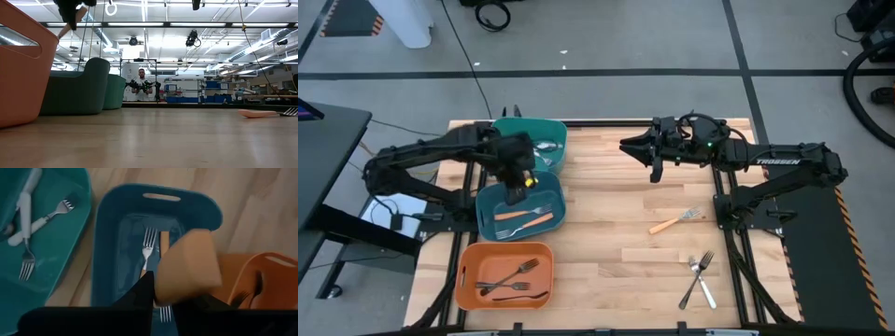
1. Relative to the gripper, where exactly is the orange-handled fork at pixel <186, 269>: left/right, above/below, ahead/behind?
0.2 inches to the right, 1.2 inches up and 1.7 inches back in the hand's frame.
